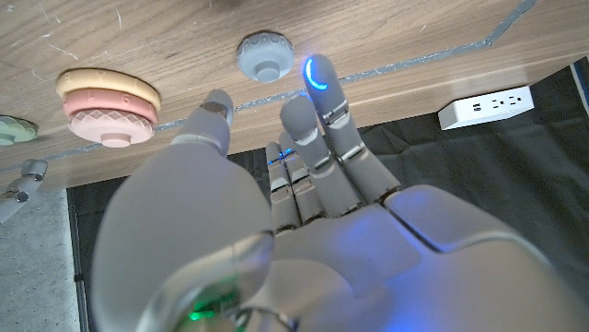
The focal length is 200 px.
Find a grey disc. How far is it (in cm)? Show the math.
Position in the image: (264, 56)
Edge pixels: (236, 56), (294, 56)
Apparent size = 294 - 236 = 58 px
True size ≈ 5.7 cm
Depth = focal length × true size / apparent size = 200 × 5.7 / 58 = 19.7 cm
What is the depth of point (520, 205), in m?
0.454
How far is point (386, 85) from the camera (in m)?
0.331
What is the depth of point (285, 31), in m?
0.196
